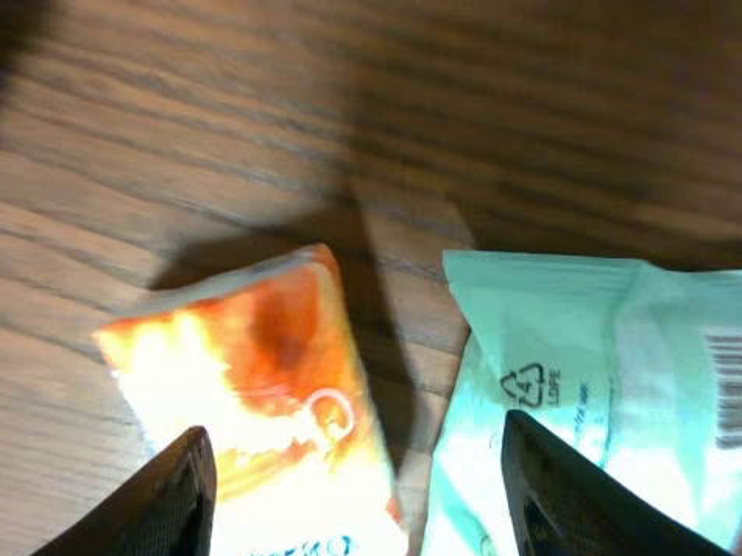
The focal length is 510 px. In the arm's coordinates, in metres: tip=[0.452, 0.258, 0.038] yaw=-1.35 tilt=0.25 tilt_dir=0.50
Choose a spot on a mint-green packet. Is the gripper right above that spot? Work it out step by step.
Mint-green packet: pixel (652, 358)
Where the gripper would land: (350, 418)
Error right in the image ≈ 0.060 m
Error up in the image ≈ 0.017 m
Image right, in the arm's axes = (cos(yaw), sin(yaw)) = (cos(-1.35), sin(-1.35)) = (0.219, -0.976)
Image up, in the arm's axes = (-sin(yaw), cos(yaw)) = (0.976, 0.219)
Move = error right × image right + error up × image up = 0.060 × (0.219, -0.976) + 0.017 × (0.976, 0.219) = (0.030, -0.055) m
Goal = tip + move = (0.452, 0.258) + (0.030, -0.055) = (0.482, 0.203) m
Length of the move = √(0.030² + (-0.055)²) = 0.063 m
Lined up (within 0.02 m)? 0.063 ≥ 0.02, so no
